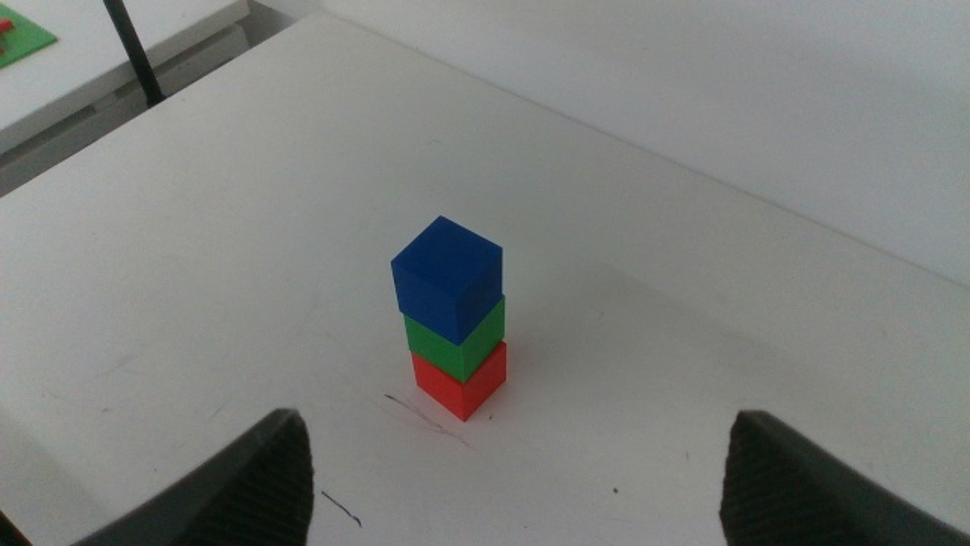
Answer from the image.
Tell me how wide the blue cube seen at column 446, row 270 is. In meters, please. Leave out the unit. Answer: 0.069
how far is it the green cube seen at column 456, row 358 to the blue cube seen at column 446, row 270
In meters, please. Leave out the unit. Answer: 0.070
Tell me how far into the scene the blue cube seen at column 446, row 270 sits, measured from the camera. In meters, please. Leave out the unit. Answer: 0.416
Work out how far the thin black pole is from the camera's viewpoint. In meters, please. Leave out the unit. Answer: 0.745
